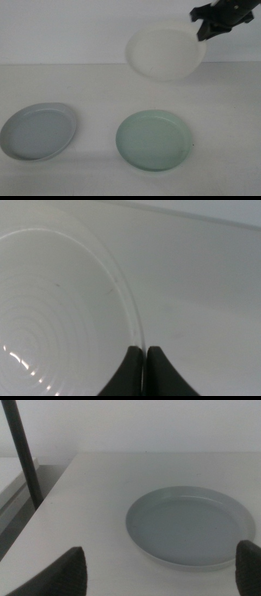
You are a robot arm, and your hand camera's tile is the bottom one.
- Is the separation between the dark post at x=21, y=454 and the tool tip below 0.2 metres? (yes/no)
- no
